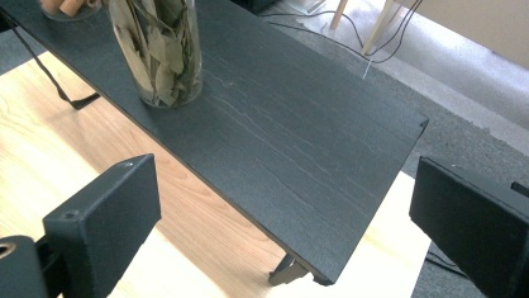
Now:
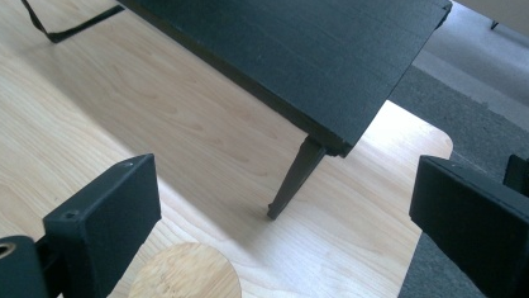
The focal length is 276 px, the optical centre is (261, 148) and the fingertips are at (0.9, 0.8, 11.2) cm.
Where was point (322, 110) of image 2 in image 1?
[306, 246]
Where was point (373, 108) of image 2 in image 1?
[354, 243]
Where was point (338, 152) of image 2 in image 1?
[322, 282]
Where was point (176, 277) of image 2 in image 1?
out of view
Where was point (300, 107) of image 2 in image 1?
[286, 241]
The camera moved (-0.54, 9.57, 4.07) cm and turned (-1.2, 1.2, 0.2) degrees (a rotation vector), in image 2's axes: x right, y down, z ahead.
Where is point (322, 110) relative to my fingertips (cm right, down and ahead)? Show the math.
Match in image 1: (306, 246)
Lens distortion: small
Corrected for the turn = (306, 246) rotated by (1.2, -1.2, -0.2) degrees = (300, 239)
Parallax in y = 239 - 110 = 129 px
Pixels from centre = 239 - 148 = 91 px
Depth = (focal length · move down - pixels from centre · move ahead) / parallax = (276 · 9.57 - 91 · 4.07) / 129 = (2641.32 - 370.37) / 129 = 2270.95 / 129 = 17.6 cm
Right of the camera = (x - centre x) · depth / focal length = (322 - 261) · 17.6 / 276 = 3.9 cm
Down from the camera = (y - centre y) · depth / focal length = (110 - 148) · 17.6 / 276 = -2.4 cm
Offset = (right, down, depth) - fingertips = (3.9, -2.4, 17.6) - (0.9, 0.8, 11.2) = (3.0, -3.2, 6.4) cm
If I closed now, would that point be between the fingertips? no
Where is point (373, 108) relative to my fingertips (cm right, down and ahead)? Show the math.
Match in image 1: (354, 243)
Lens distortion: small
Corrected for the turn = (354, 243) rotated by (1.2, -1.2, -0.2) degrees = (347, 236)
Parallax in y = 236 - 108 = 128 px
Pixels from centre = 236 - 148 = 88 px
Depth = (focal length · move down - pixels from centre · move ahead) / parallax = (276 · 9.57 - 88 · 4.07) / 128 = (2641.32 - 358.16) / 128 = 2283.16 / 128 = 17.8 cm
Right of the camera = (x - centre x) · depth / focal length = (373 - 261) · 17.8 / 276 = 7.2 cm
Down from the camera = (y - centre y) · depth / focal length = (108 - 148) · 17.8 / 276 = -2.6 cm
Offset = (right, down, depth) - fingertips = (7.2, -2.6, 17.8) - (0.9, 0.8, 11.2) = (6.3, -3.4, 6.6) cm
If I closed now, would that point be between the fingertips? no
